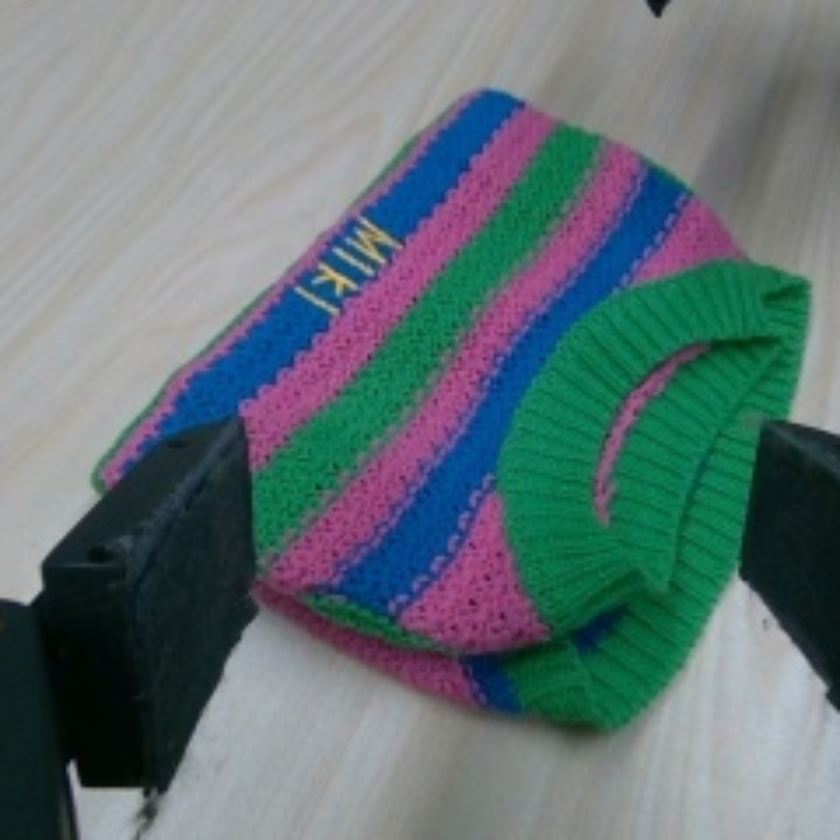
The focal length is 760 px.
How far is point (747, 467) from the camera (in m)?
0.191
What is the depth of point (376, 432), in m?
0.183
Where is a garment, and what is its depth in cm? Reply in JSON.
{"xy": [502, 376], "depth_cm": 19.6}
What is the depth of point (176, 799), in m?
0.156
